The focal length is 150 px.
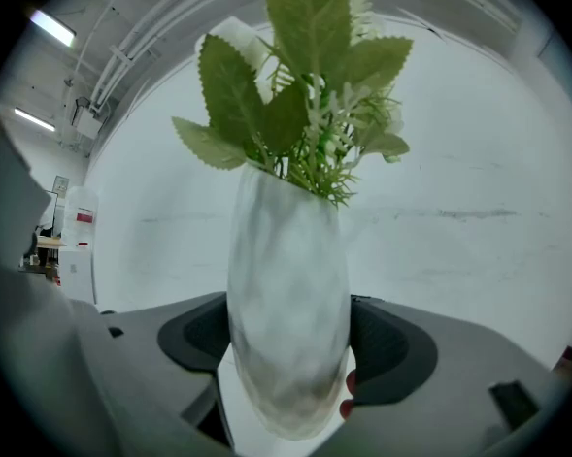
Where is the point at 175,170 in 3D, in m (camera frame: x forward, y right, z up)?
(0.391, -0.358, 0.184)

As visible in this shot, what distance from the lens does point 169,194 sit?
379 millimetres

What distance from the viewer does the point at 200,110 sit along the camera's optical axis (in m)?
0.405

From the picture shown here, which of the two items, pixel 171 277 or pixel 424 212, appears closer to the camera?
pixel 424 212

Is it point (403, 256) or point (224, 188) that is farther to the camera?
point (224, 188)

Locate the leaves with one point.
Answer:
(312, 35)

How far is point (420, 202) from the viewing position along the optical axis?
20.4cm

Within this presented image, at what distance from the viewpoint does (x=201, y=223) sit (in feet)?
1.049

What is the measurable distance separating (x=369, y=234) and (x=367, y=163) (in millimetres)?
135

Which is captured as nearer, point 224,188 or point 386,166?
point 386,166

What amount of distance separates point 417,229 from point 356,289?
148 mm

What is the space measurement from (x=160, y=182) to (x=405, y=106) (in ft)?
2.502

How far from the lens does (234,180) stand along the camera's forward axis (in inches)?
12.33

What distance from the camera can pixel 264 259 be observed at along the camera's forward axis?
62 millimetres

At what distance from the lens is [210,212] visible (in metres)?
0.318

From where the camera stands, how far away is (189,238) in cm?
32.4

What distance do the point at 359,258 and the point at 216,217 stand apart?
30.0 centimetres

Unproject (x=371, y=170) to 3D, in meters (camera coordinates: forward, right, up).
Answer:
(0.237, 0.158, 0.108)
